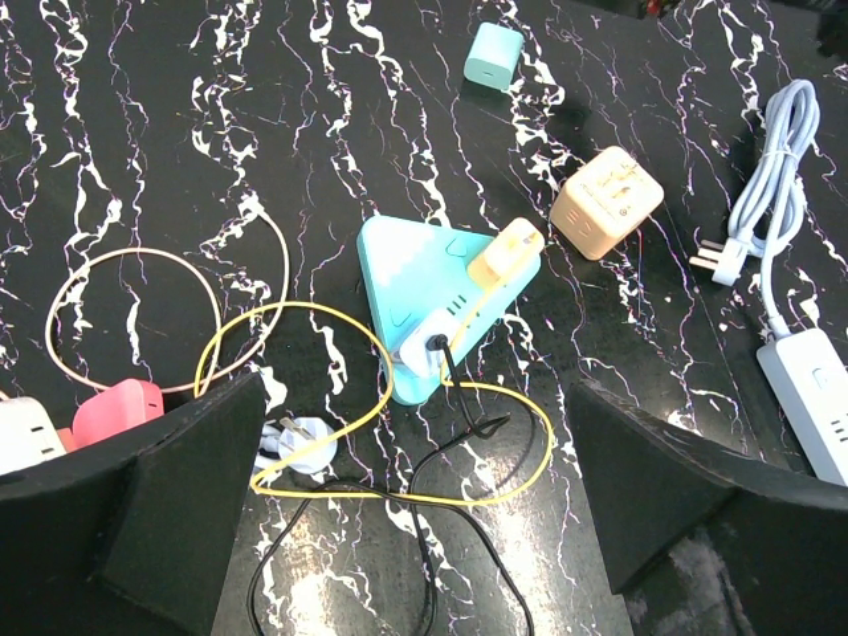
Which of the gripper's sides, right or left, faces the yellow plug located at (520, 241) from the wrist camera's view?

right

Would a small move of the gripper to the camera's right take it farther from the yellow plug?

no

